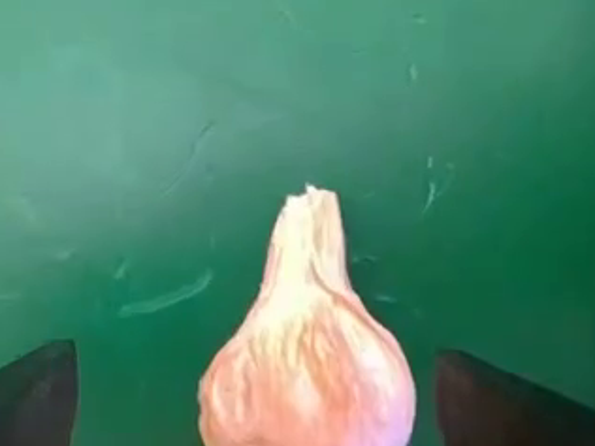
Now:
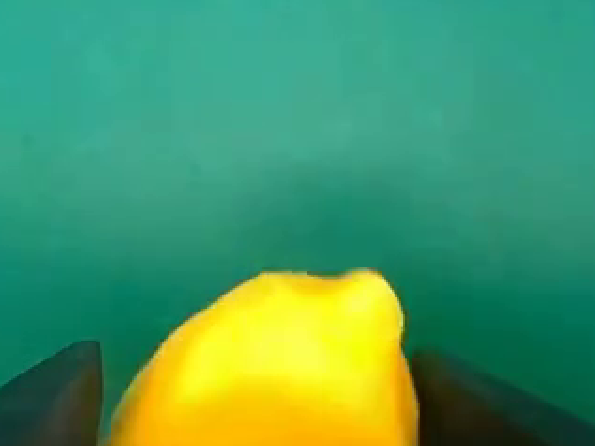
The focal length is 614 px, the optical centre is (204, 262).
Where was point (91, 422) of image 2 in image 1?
on the gripper
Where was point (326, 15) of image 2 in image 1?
out of view
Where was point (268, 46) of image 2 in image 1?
out of view
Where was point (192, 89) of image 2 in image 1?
out of view
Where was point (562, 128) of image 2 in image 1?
out of view
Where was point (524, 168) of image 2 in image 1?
out of view
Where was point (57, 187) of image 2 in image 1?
out of view
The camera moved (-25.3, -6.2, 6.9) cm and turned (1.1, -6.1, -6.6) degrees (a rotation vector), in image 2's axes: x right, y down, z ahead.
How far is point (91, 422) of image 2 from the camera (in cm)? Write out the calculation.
Match in image 1: it moves with the camera, so can't triangulate
Estimated depth ≈ 9.5 cm
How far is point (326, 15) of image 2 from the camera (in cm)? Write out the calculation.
Match in image 1: out of view, so can't triangulate
Estimated depth ≈ 12.3 cm
